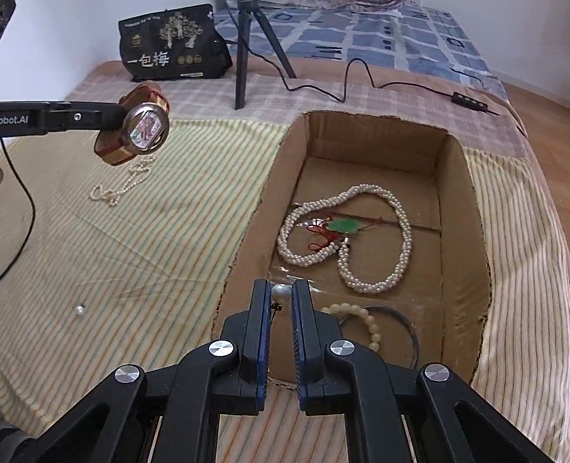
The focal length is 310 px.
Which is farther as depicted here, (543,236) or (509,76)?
(509,76)

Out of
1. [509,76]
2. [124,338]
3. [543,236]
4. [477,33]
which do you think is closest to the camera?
[124,338]

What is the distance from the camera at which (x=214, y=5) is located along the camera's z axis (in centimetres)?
99.3

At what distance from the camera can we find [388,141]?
0.998 feet

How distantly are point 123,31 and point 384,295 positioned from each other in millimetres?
664

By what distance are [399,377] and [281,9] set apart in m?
1.201

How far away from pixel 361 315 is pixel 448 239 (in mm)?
112

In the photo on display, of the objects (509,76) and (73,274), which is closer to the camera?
(73,274)

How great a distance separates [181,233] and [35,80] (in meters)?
0.584

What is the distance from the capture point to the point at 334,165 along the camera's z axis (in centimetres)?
33.1

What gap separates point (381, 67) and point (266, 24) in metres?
0.243

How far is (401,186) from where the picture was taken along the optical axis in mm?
306

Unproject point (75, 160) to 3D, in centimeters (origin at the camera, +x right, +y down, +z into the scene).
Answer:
(-32.6, -10.5, 38.4)

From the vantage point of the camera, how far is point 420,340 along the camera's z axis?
209 mm

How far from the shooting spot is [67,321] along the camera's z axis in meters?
0.237

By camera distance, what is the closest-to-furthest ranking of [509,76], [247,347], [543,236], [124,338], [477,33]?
[247,347] < [124,338] < [543,236] < [477,33] < [509,76]

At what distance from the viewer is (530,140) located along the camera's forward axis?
35.53 inches

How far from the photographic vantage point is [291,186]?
11.84 inches

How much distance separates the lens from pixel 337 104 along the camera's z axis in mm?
430

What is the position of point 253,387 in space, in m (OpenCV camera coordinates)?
(-0.008, 0.042, 0.073)

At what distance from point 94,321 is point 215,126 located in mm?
296

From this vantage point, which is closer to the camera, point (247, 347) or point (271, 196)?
point (247, 347)

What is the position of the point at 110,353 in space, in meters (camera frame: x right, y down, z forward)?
(-0.150, 0.109, 0.220)
